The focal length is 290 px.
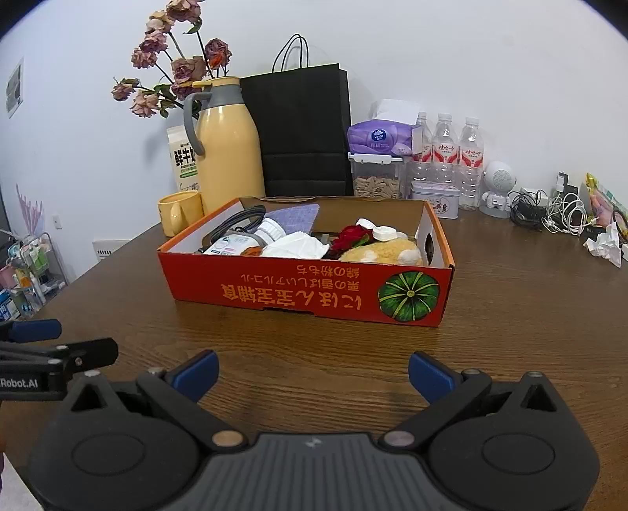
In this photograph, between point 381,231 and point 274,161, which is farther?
point 274,161

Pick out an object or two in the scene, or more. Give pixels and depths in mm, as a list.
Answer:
- tissue pack [378, 136]: 514 mm
- box [306, 291]: 292 mm

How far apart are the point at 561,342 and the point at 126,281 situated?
0.621 meters

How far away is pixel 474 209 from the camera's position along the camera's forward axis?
62.3cm

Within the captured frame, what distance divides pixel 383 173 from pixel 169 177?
697 millimetres

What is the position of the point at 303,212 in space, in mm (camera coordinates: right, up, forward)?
(-17, 102, 413)

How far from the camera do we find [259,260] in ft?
0.927

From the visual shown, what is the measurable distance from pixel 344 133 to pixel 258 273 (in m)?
0.423

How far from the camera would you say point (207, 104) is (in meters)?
0.466

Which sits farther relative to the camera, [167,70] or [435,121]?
[167,70]

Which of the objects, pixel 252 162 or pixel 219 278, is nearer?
pixel 219 278

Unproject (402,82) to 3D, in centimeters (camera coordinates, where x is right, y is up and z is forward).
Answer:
(20.5, 47.5, 54.8)

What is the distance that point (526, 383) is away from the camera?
0.231 feet

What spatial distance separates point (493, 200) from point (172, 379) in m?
0.730

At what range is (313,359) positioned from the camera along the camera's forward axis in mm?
258

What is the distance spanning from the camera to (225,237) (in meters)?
0.368

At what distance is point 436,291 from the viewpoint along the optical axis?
25.7 cm

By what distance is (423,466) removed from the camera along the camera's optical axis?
0.046 meters
